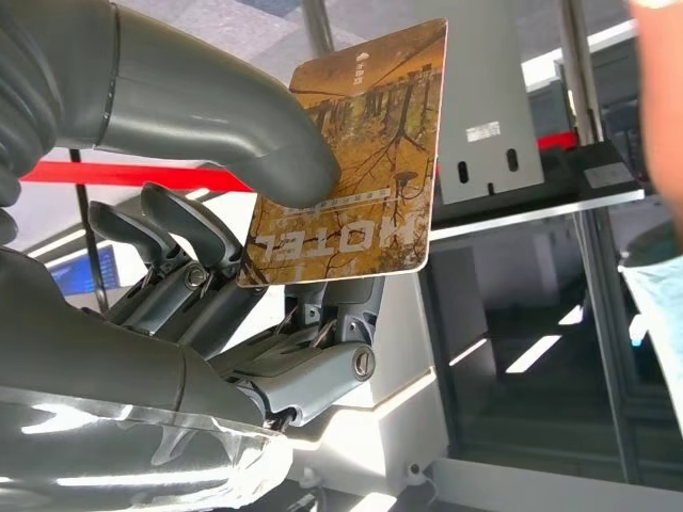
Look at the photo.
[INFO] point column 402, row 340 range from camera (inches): 132.7
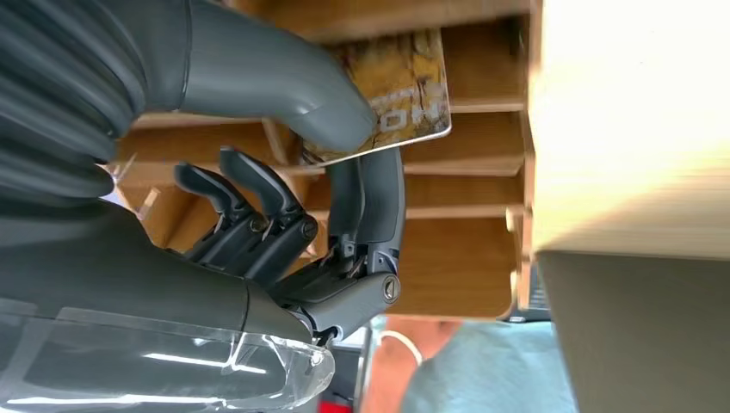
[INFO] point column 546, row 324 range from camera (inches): 20.7
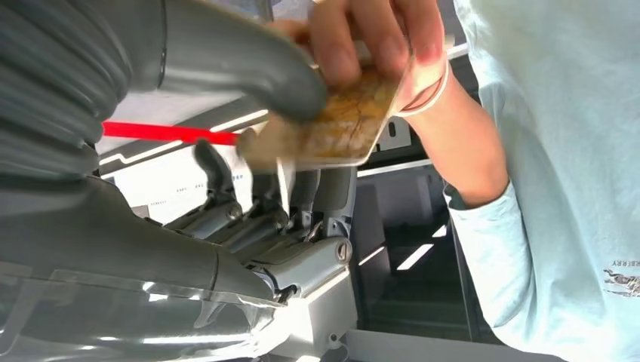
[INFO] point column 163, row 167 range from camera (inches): 136.2
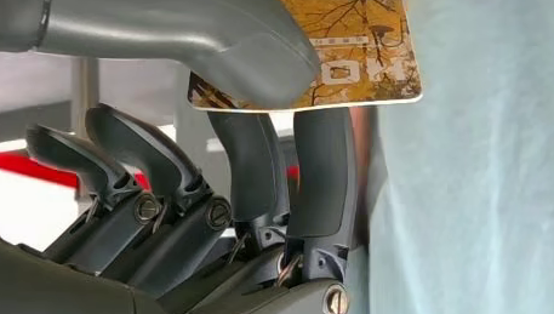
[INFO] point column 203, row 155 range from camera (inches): 44.5
